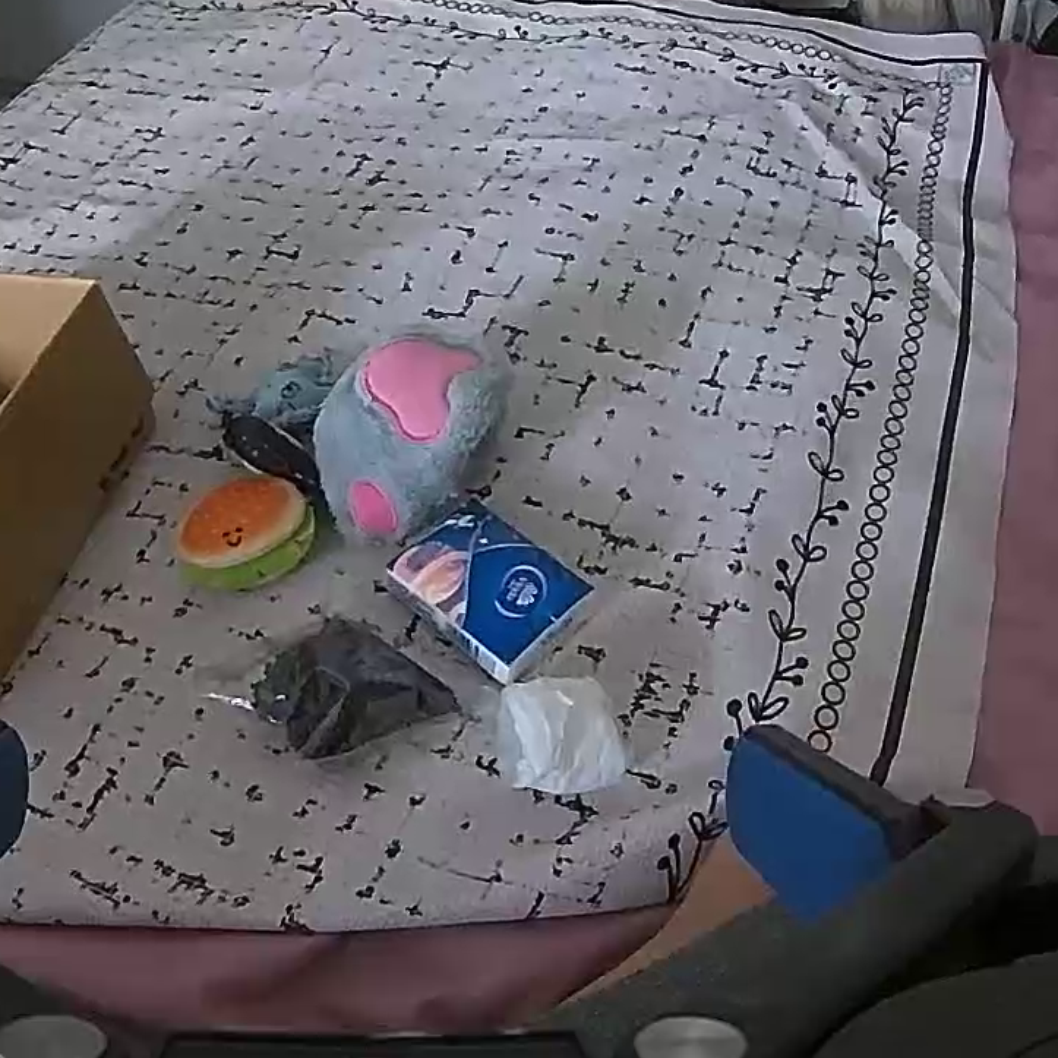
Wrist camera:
If you subtract the horizontal image position of the orange-and-green burger plush from that of the blue tissue pack, measured from the left edge, is the result positive?
Answer: yes
If the orange-and-green burger plush got shoved away from the white wad, would it move to the right from the camera's view?
Answer: no
